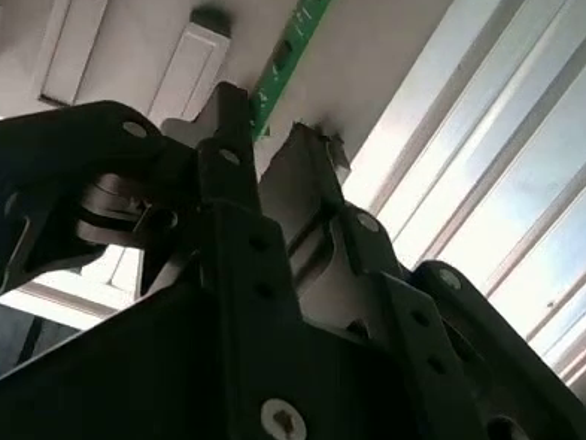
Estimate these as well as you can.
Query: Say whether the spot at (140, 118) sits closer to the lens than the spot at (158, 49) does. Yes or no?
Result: Yes
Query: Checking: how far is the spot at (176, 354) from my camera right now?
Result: Approx. 7.7 cm
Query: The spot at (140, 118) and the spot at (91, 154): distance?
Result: Approx. 2.0 cm
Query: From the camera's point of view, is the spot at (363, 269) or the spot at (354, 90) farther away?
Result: The spot at (354, 90)
